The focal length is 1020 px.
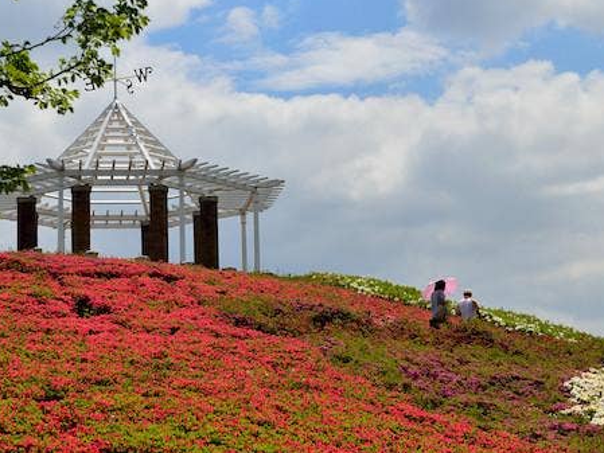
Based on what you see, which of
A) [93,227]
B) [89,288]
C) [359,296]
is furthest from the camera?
[93,227]

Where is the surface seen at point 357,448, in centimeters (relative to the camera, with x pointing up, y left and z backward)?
(-331, -82, -1524)

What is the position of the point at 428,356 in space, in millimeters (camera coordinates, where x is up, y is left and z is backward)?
(-2885, -2795, -22599)

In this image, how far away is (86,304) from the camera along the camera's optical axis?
22756mm

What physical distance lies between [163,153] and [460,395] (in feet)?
84.4

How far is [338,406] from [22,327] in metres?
6.56

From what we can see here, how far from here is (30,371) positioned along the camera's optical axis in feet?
54.4

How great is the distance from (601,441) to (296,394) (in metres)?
5.32

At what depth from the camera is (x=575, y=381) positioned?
22559 millimetres

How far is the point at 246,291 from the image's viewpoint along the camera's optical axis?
26950 mm

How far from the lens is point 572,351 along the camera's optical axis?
2723 cm

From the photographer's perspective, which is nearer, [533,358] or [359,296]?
[533,358]

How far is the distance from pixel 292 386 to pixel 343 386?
3.76 ft

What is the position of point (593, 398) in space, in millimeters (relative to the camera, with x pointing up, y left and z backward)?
(-3548, -6015, -21074)

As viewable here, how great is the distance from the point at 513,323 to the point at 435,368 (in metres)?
9.59

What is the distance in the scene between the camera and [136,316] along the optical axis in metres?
22.0

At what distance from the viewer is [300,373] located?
19172 millimetres

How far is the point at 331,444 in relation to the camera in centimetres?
1521

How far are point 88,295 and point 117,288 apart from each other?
1.71m

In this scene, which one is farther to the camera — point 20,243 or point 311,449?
point 20,243

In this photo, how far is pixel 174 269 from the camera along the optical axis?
2884 cm

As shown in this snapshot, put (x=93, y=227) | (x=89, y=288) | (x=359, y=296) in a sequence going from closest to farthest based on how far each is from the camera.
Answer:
(x=89, y=288), (x=359, y=296), (x=93, y=227)

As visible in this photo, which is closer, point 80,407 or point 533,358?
point 80,407
